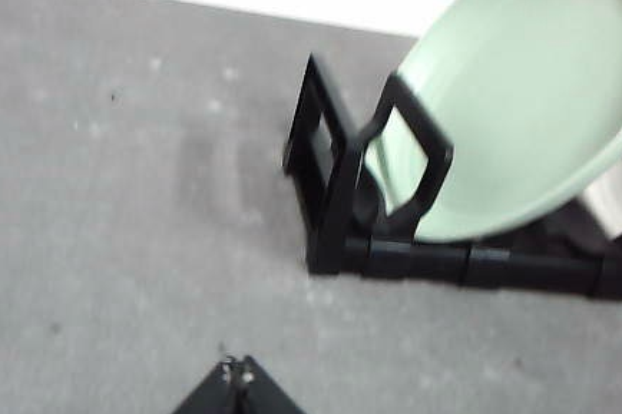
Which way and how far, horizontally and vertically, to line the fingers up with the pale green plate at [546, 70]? 17.0 cm right; 3.7 cm up.
